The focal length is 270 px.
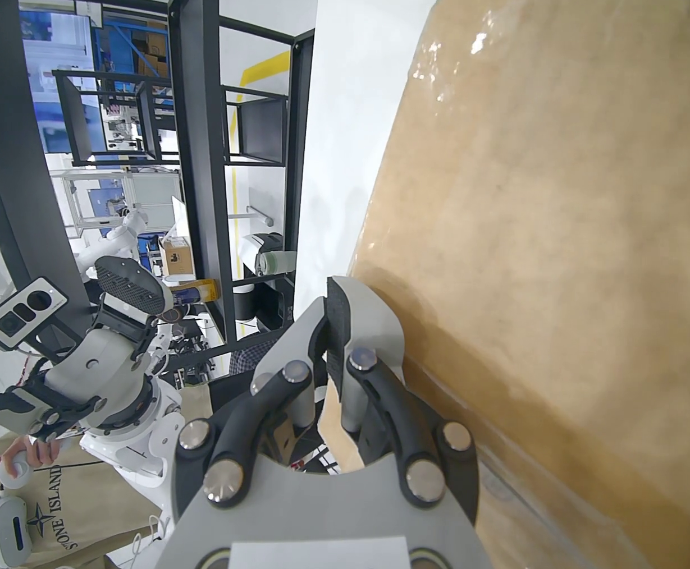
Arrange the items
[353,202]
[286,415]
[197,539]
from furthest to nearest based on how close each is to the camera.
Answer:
[353,202]
[286,415]
[197,539]

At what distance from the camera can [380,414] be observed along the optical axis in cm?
7.0

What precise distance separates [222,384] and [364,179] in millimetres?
837

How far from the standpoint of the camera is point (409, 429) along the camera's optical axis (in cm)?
6.4

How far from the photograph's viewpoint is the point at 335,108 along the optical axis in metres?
0.365

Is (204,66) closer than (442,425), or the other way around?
(442,425)

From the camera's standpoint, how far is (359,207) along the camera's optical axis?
1.222 ft

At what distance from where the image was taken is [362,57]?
1.007 feet

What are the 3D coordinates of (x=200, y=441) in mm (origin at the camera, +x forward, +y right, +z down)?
(62, -34, 38)

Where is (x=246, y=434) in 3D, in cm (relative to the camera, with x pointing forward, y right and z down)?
(6.2, -2.3, 3.5)

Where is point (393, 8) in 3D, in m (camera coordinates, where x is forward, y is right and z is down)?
(0.258, 0.050, -0.283)

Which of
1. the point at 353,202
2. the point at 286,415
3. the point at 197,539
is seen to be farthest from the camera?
the point at 353,202

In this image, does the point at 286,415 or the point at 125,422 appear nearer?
the point at 286,415

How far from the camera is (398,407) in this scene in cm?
6.8

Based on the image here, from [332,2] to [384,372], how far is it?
0.462 meters

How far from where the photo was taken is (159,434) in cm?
28.2

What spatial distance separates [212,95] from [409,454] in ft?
1.936

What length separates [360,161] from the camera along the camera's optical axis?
1.154ft

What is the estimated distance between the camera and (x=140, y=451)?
10.86 inches

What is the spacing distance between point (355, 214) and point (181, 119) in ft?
1.869

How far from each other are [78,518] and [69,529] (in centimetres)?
3.0

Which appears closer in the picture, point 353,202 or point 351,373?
point 351,373

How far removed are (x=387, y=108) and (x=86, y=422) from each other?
399mm
